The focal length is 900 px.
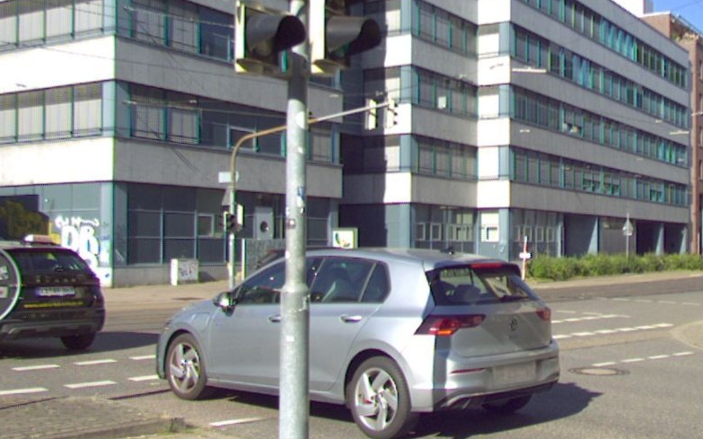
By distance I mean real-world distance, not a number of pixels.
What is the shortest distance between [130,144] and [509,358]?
3117 cm

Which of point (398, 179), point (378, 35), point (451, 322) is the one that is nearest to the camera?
point (378, 35)

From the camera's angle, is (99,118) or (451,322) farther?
(99,118)

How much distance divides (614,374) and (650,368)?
3.61ft

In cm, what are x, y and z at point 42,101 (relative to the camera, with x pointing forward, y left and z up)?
(3843, 1209, 455)

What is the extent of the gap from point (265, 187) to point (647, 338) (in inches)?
1130

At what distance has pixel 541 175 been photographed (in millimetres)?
58320

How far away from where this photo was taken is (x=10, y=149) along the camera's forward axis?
39.4 metres

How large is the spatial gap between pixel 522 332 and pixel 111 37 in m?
31.7

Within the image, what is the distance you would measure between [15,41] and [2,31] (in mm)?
1089

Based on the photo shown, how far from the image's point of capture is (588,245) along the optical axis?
215ft

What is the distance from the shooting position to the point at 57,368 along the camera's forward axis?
11.8 meters

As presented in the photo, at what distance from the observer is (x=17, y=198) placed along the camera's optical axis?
39.4m

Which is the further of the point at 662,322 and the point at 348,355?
the point at 662,322

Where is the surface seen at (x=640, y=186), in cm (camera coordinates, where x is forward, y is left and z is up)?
(7401, -2477, 277)

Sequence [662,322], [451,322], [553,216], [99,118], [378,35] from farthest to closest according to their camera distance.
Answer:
[553,216] → [99,118] → [662,322] → [451,322] → [378,35]

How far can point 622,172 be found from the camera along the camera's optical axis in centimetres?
7014

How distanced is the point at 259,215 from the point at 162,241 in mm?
5558

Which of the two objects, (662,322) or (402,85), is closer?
(662,322)

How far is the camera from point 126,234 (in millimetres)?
36301

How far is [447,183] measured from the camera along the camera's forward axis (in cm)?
5276

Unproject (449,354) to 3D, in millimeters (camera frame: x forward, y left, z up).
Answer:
(6648, -740, -979)

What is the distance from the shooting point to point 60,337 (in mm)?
12401
